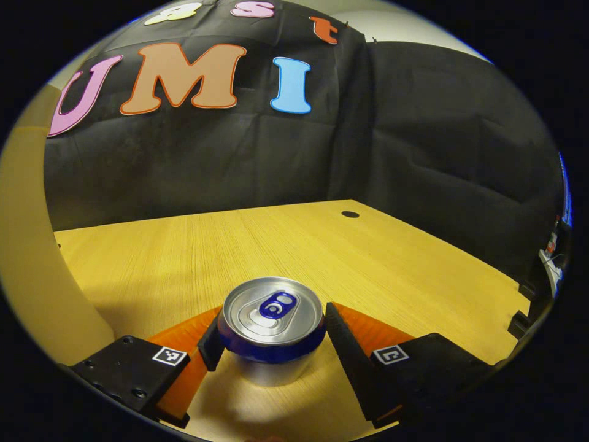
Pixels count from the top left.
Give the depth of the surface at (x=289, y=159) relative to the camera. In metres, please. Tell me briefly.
Estimated at 0.62 meters.

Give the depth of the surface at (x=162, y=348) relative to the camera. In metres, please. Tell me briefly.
Estimated at 0.06 meters.

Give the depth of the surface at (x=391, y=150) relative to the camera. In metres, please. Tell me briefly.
Estimated at 0.71 meters.

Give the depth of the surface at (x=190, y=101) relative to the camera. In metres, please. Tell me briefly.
Estimated at 0.37 meters.

